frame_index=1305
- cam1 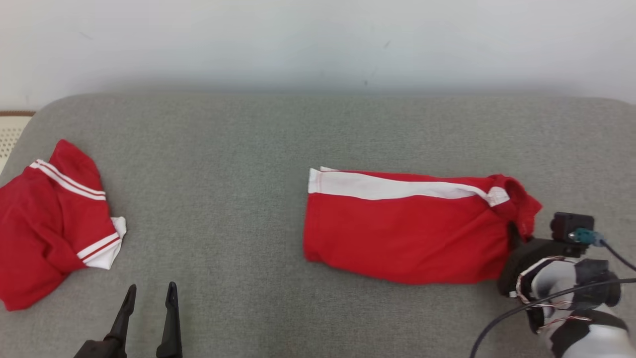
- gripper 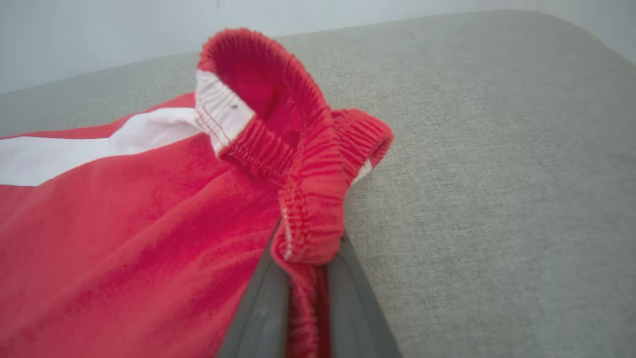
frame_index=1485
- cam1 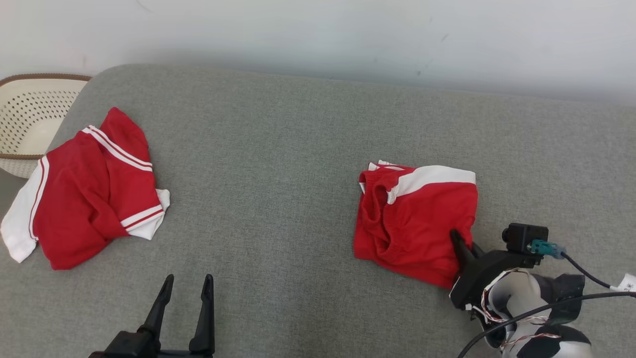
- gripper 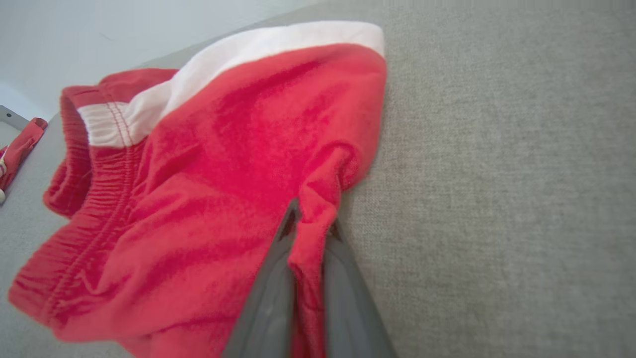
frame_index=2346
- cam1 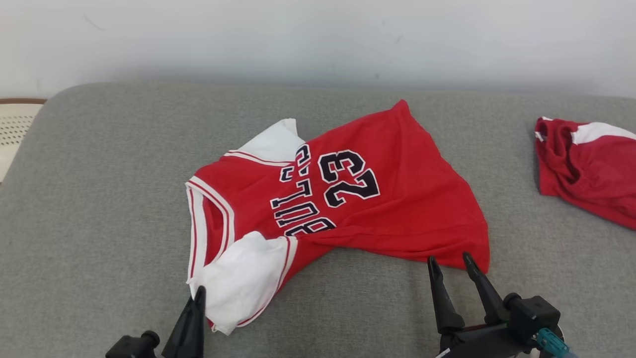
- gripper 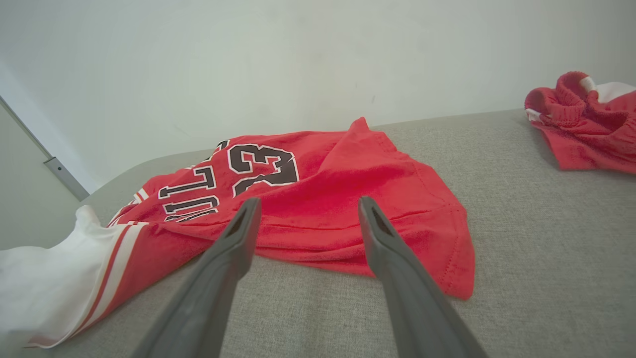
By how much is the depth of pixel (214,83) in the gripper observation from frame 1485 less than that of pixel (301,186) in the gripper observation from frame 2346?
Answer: 11.1 centimetres
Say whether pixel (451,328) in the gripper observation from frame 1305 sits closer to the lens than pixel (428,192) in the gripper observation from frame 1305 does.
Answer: yep
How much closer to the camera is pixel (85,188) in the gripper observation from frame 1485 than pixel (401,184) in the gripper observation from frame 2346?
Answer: 10.7 centimetres
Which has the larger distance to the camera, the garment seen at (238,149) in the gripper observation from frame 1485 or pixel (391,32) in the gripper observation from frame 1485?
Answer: pixel (391,32) in the gripper observation from frame 1485
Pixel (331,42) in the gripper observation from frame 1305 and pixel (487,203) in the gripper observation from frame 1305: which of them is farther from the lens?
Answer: pixel (331,42) in the gripper observation from frame 1305
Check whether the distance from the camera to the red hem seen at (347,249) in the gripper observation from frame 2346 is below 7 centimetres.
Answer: nope
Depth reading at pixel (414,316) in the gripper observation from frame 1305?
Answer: approximately 9.9 centimetres
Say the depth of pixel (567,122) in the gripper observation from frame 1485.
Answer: approximately 8.8 centimetres
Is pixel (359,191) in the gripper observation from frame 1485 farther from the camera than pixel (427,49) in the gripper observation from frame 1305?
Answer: nope
